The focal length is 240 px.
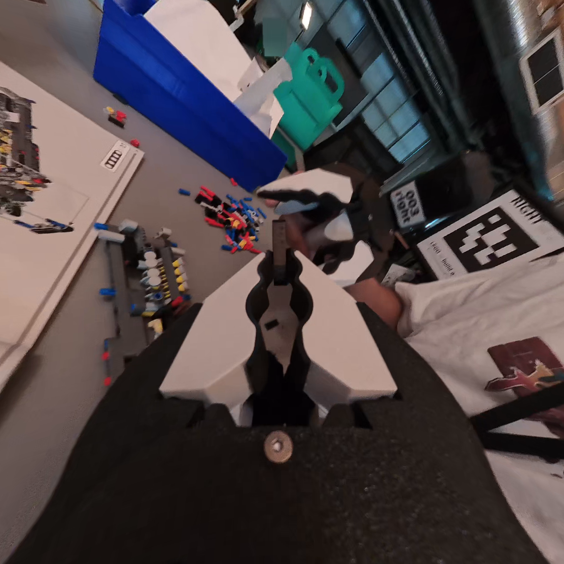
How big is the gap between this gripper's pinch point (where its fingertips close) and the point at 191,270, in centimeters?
14.2

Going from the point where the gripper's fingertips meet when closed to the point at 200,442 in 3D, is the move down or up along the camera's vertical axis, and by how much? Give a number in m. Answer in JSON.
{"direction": "down", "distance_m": 0.048}

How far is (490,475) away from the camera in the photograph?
49 millimetres

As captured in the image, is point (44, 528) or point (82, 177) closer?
point (44, 528)

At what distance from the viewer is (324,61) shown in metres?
0.987

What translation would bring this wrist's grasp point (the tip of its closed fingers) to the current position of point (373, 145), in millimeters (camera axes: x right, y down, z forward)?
(472, -694, 1073)

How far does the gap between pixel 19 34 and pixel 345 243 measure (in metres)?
0.427

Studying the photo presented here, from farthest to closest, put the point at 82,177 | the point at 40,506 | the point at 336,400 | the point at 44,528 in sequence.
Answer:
1. the point at 82,177
2. the point at 40,506
3. the point at 336,400
4. the point at 44,528

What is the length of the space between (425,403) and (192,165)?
421 mm

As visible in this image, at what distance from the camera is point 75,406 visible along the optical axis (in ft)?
0.447

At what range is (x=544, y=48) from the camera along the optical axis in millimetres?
2419

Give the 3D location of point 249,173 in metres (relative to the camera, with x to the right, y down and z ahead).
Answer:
(-0.059, -0.200, 0.435)

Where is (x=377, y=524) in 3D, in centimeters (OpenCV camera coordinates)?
(1.6, 4.1, 4.0)

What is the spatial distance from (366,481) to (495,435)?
1.014 ft

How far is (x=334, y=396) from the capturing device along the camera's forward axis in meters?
0.066

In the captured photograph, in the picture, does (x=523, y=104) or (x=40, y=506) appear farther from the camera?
(x=523, y=104)

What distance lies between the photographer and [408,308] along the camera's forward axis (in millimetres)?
403

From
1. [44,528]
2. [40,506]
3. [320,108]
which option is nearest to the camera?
[44,528]

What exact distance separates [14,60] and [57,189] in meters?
0.175

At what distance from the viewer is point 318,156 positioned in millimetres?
1337

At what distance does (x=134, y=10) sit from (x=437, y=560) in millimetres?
619

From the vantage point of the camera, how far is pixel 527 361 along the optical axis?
0.260 metres

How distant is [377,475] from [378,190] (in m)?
0.255

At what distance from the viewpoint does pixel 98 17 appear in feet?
1.380

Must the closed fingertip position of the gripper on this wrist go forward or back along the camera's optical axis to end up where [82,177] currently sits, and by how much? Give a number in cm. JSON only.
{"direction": "forward", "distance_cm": 6.5}

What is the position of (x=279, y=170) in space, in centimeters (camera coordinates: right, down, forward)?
(-0.4, -20.5, 43.4)

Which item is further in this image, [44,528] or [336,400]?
[336,400]
